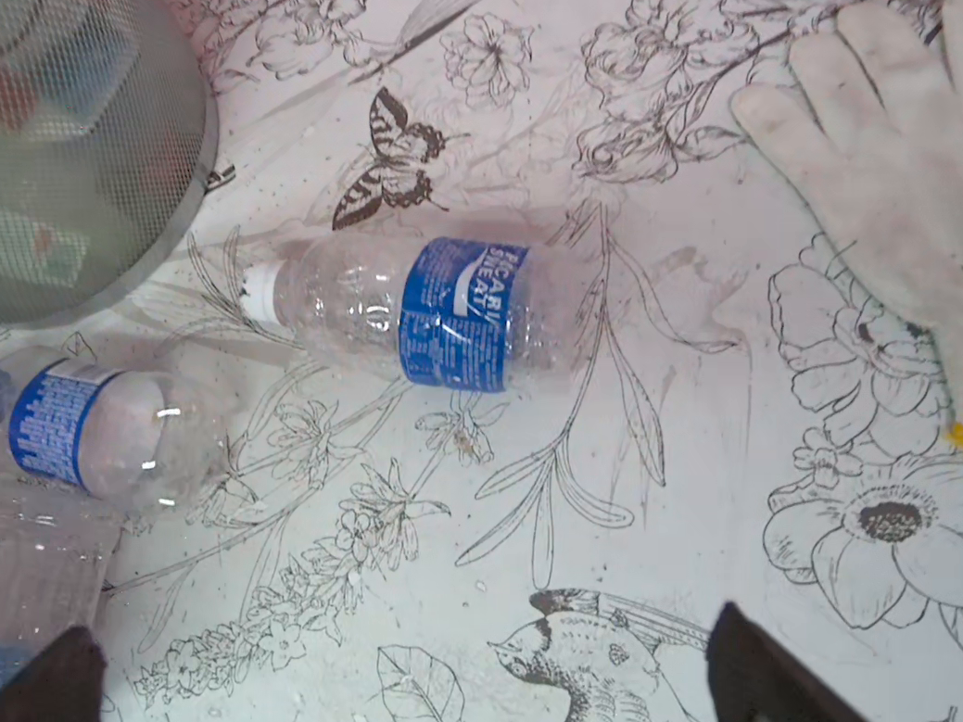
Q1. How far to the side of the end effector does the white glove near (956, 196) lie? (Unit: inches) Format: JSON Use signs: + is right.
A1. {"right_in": 10.0}

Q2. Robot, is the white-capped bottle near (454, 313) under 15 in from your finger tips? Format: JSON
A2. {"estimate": true}

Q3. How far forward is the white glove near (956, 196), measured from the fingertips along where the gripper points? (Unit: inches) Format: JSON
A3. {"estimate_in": 8.7}

